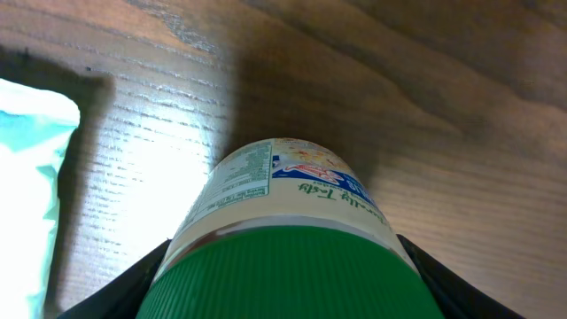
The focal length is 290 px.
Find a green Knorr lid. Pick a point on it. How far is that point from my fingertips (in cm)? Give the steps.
Where the fingertips would meet: pixel (280, 263), depth ≈ 9.5 cm
Green Knorr lid: pixel (282, 271), depth ≈ 5.0 cm
Forward = object depth − fingertip depth = 5.0 − 9.5 = -4.5 cm
Right of the fingertips ≈ 0.0 cm
Down from the fingertips ≈ -1.5 cm
Straight-line distance = √(forward² + right² + down²) = √((-4.5)² + 0.0² + (-1.5)²) = 4.7 cm
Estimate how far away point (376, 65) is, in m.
0.105
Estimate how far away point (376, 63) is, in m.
0.105
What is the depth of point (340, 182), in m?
0.079
